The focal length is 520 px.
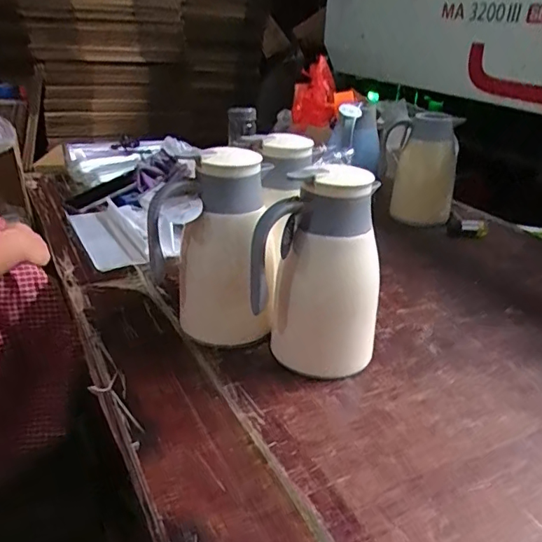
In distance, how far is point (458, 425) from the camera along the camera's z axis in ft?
1.95

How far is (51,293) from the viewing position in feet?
2.83

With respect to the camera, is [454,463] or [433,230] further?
[433,230]

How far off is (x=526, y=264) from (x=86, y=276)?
81.2 centimetres

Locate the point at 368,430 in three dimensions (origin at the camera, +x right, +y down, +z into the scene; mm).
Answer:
(110, 179, 582)

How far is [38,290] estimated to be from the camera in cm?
85.2

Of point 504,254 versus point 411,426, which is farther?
point 504,254

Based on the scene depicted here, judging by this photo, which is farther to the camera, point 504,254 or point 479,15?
point 479,15

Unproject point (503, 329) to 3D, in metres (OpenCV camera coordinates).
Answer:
(0.354, 0.089, 0.789)

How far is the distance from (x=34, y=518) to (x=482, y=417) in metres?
0.94

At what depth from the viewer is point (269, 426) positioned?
1.880ft

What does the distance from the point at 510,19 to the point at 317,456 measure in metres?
2.03

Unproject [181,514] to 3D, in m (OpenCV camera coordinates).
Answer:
(-0.081, 0.221, 0.470)

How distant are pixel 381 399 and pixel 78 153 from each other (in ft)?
3.38

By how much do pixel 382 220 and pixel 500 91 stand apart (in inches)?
50.30

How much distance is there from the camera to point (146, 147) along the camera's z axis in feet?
4.44

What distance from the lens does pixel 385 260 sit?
38.17 inches

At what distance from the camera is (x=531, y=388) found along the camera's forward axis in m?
0.66

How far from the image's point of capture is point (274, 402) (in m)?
0.61

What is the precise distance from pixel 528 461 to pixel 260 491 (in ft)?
0.95

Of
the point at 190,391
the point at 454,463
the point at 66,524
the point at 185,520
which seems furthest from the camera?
the point at 66,524

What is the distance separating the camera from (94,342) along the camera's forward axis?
2.287ft

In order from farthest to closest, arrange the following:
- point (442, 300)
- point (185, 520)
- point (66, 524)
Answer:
point (66, 524) → point (442, 300) → point (185, 520)
